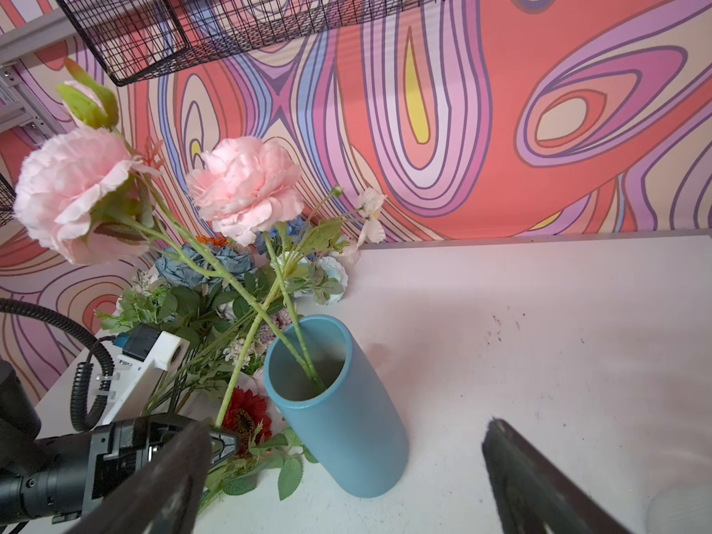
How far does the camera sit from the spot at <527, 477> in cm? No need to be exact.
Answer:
Roughly 8 centimetres from the viewpoint.
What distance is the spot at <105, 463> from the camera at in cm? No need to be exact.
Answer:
The camera is 23 centimetres from the spot at <105, 463>.
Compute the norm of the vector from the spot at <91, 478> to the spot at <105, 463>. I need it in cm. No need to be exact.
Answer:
approx 1 centimetre
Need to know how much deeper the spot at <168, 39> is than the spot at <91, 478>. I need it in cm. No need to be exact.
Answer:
It's 24 centimetres deeper.
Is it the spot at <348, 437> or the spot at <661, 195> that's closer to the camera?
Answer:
The spot at <348, 437>.
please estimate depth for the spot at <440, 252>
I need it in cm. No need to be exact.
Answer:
It's about 56 centimetres away.
